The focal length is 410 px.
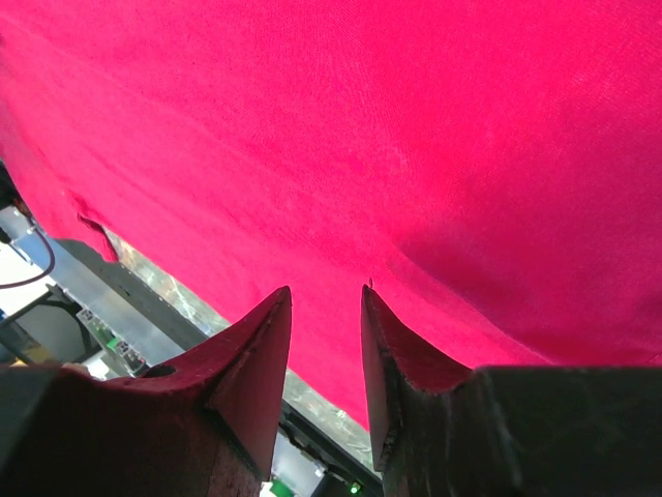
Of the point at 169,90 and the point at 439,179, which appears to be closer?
the point at 439,179

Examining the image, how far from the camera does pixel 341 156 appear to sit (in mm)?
154

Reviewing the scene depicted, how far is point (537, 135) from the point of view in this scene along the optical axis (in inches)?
4.18

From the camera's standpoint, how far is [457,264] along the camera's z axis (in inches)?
6.04

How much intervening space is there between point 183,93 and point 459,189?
0.14 meters

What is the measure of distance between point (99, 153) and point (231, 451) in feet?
0.96

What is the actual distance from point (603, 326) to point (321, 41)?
0.423ft

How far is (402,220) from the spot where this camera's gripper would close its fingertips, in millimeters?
42

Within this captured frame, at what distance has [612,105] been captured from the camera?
92mm

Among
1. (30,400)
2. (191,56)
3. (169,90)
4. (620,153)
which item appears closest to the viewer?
(30,400)

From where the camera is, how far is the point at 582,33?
8.7 centimetres

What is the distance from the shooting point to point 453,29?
102 millimetres

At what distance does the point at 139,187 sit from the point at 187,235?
0.05 m

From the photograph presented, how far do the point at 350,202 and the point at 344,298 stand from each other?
0.229ft

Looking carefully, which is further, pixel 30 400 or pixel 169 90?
pixel 169 90

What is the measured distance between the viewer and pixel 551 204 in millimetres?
116

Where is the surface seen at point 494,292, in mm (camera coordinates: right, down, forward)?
(58, 17, 151)

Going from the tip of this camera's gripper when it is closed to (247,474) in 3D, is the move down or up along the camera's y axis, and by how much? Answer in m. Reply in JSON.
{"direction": "down", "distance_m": 0.031}

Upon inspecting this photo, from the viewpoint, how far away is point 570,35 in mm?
89

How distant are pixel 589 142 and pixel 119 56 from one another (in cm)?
21.0

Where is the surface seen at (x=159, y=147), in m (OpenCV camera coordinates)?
(-0.105, -0.058, 0.237)

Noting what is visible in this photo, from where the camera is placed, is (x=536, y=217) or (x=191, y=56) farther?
(x=191, y=56)

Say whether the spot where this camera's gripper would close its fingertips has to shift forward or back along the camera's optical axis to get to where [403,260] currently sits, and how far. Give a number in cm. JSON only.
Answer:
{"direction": "forward", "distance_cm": 2.2}

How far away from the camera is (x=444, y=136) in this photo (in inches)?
4.83

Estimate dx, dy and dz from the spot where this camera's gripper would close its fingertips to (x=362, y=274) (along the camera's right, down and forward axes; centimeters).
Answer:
(1.7, -0.5, 4.7)

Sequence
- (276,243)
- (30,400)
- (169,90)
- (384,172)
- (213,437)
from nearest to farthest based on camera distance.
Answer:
(30,400) → (213,437) → (384,172) → (169,90) → (276,243)

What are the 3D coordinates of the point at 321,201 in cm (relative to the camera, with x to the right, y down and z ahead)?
(-0.8, -2.0, 17.9)
